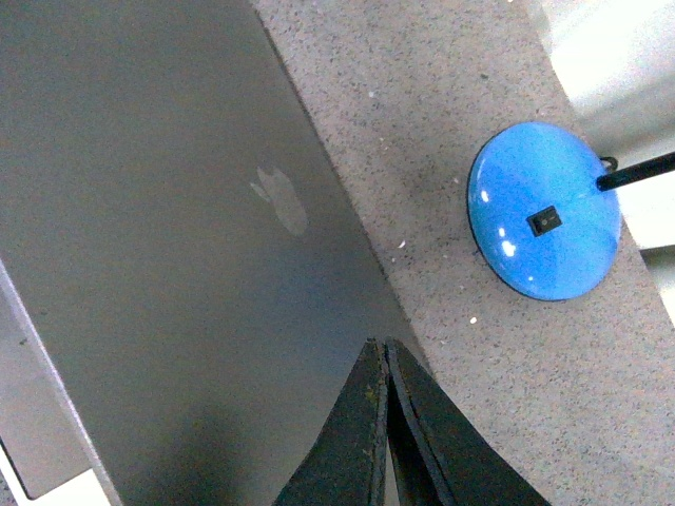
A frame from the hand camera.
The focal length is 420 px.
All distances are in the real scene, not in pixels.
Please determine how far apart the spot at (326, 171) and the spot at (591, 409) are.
about 268 mm
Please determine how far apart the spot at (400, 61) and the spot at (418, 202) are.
about 109 mm
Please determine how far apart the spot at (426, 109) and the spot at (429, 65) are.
about 37 mm
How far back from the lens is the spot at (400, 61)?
about 310 mm
